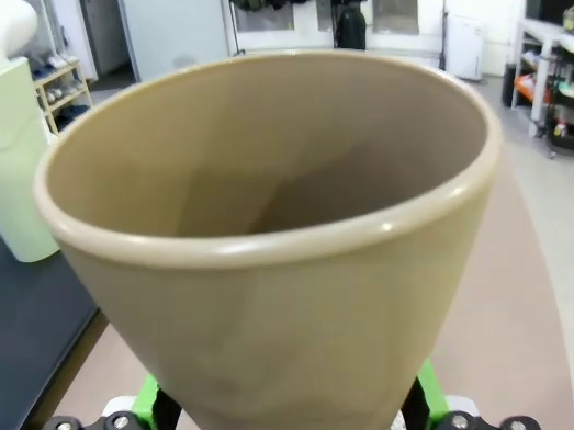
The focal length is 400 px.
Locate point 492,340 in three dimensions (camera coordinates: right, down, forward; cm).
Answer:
(11.7, 6.9, 19.6)

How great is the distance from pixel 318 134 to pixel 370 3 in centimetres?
383.4

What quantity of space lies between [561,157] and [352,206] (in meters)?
2.66

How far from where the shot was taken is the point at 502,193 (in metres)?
0.31

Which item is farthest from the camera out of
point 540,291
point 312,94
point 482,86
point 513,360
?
point 482,86

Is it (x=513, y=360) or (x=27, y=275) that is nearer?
(x=513, y=360)

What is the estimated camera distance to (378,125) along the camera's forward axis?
0.341 ft

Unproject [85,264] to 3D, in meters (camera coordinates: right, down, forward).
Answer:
(-0.034, 0.008, 0.060)

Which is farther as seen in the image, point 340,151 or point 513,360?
point 513,360

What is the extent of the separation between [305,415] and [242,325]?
0.03 m

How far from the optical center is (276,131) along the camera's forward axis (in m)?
0.12

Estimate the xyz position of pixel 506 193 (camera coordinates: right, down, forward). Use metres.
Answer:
(0.190, -0.021, 0.309)

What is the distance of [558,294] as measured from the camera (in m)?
1.27

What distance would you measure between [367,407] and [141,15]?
4.42 m

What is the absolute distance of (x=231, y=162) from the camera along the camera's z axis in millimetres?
118

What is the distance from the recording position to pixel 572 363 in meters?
1.02

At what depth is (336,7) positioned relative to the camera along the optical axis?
10.819 feet

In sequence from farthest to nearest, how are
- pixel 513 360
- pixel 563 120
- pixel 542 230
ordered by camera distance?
pixel 563 120
pixel 542 230
pixel 513 360

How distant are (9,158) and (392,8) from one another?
3773 mm

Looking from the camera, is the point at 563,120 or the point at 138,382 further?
the point at 563,120

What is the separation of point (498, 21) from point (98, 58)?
15.179 ft

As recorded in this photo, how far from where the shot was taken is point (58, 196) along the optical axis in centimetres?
6.7

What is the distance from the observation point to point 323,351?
0.06 metres
